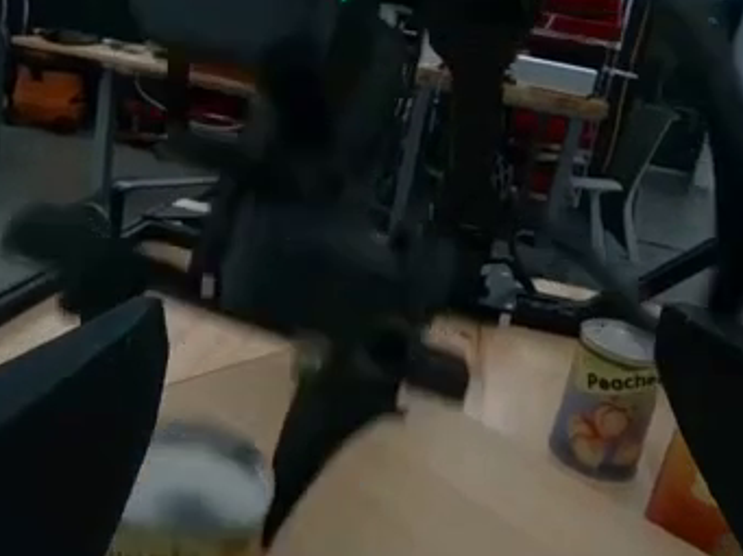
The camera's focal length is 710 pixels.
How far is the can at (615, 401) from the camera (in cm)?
48.9
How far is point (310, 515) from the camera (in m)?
0.355
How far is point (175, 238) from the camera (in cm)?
84.6
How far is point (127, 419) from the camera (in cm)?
9.1
